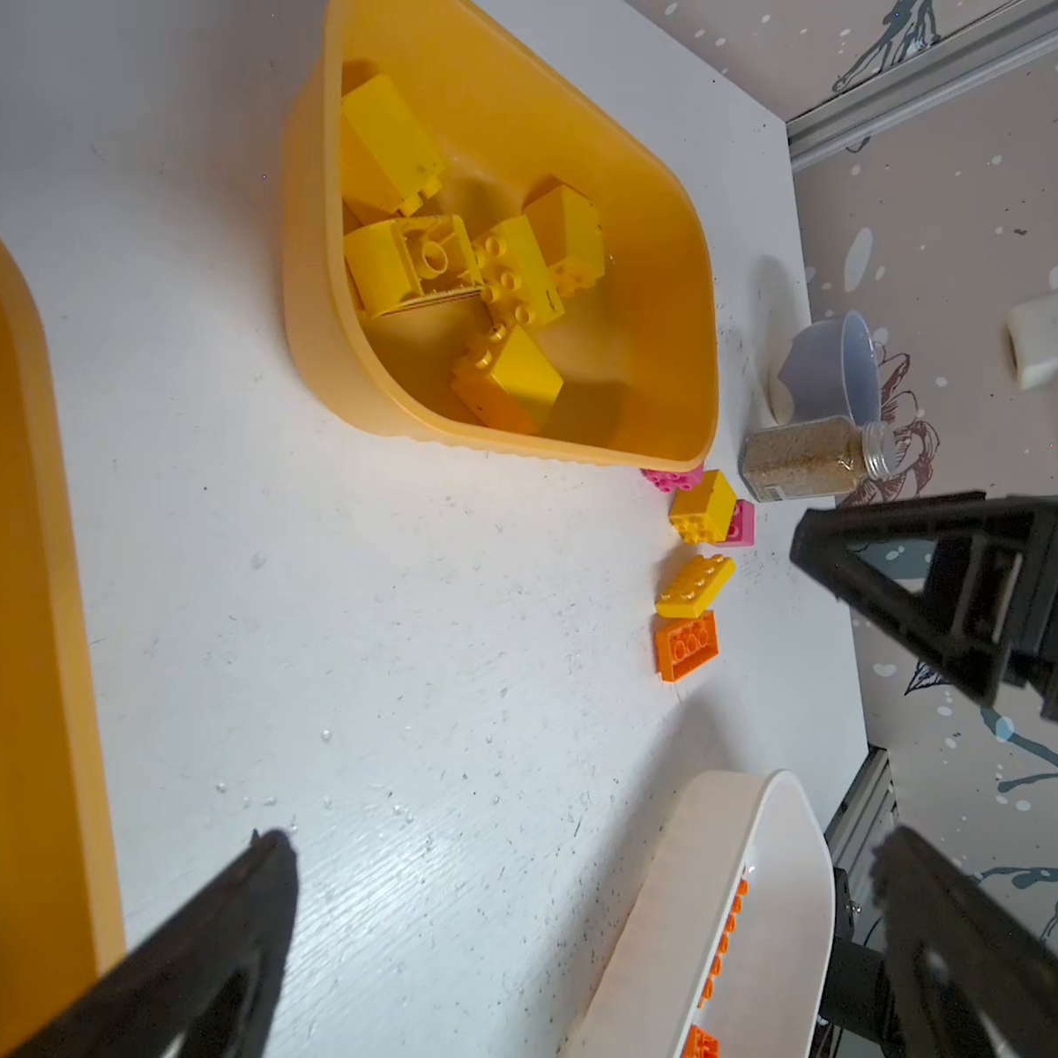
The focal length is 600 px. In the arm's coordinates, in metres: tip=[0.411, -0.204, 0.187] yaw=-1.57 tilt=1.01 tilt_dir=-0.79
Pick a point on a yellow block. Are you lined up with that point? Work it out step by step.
Yellow block: at (708, 570)
Spot straight below the gripper: (202, 737)
Error right in the picture ≈ 0.300 m
Error up in the picture ≈ 0.070 m
Picture right, in the arm's axes = (cos(yaw), sin(yaw)) = (cos(-1.57), sin(-1.57)) = (0.001, -1.000)
Picture up, in the arm's axes = (-sin(yaw), cos(yaw)) = (1.000, 0.001)
Move = error right * picture right + error up * picture up = 0.300 * (0.001, -1.000) + 0.070 * (1.000, 0.001) = (0.070, -0.300) m
Goal = tip + move = (0.411, -0.204) + (0.070, -0.300) = (0.481, -0.504) m
Length of the move = sqrt(0.070^2 + (-0.300)^2) = 0.308 m
Lined up (within 0.02 m)? 0.308 >= 0.02, so no
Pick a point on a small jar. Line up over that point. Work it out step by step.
Small jar: at (820, 457)
Spot straight below the gripper: (202, 737)
Error right in the picture ≈ 0.402 m
Error up in the picture ≈ 0.159 m
Picture right, in the arm's axes = (cos(yaw), sin(yaw)) = (cos(-1.57), sin(-1.57)) = (0.001, -1.000)
Picture up, in the arm's axes = (-sin(yaw), cos(yaw)) = (1.000, 0.001)
Move = error right * picture right + error up * picture up = 0.402 * (0.001, -1.000) + 0.159 * (1.000, 0.001) = (0.159, -0.402) m
Goal = tip + move = (0.411, -0.204) + (0.159, -0.402) = (0.570, -0.606) m
Length of the move = sqrt(0.159^2 + (-0.402)^2) = 0.432 m
Lined up before moving (within 0.02 m)? 0.432 >= 0.02, so no
